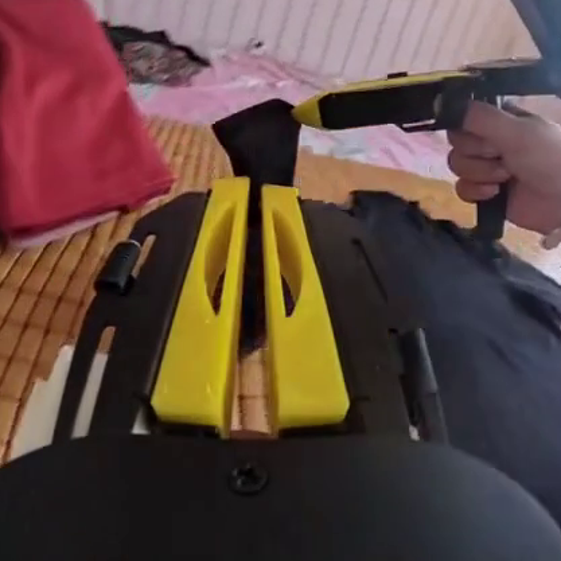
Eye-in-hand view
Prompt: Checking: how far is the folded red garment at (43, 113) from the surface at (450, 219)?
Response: Around 71.0 cm

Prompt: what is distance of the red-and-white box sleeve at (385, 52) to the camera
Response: I can't find the red-and-white box sleeve in this picture.

